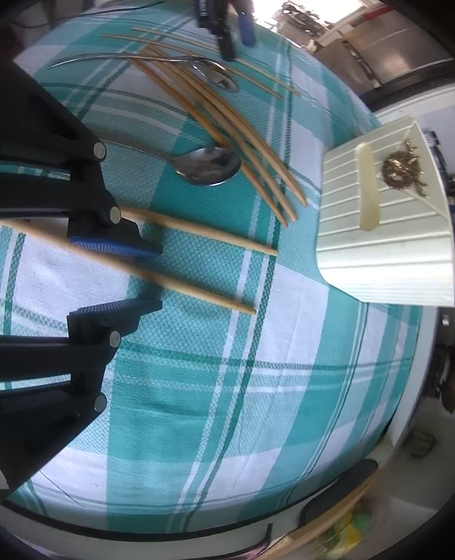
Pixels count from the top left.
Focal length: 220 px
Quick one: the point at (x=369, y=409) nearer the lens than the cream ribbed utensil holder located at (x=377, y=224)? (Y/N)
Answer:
N
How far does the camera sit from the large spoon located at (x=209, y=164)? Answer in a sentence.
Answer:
The depth of the large spoon located at (x=209, y=164) is 12.2 cm.
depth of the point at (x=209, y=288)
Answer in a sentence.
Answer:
The point at (x=209, y=288) appears at a camera distance of 13.9 cm.
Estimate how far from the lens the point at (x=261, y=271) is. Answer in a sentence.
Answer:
In this image, the depth of the point at (x=261, y=271) is roughly 15.5 cm.
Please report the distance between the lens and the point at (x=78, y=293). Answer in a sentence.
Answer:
The depth of the point at (x=78, y=293) is 10.7 cm.
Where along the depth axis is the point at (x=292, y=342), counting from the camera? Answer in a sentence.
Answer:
The camera sees the point at (x=292, y=342) at a depth of 16.6 cm.
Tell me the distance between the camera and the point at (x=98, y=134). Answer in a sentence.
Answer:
The camera's distance to the point at (x=98, y=134) comes out to 10.8 cm.
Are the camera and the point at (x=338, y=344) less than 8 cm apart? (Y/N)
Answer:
N
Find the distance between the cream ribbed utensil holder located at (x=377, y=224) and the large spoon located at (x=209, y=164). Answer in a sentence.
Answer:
The distance from the cream ribbed utensil holder located at (x=377, y=224) to the large spoon located at (x=209, y=164) is 12.6 cm.
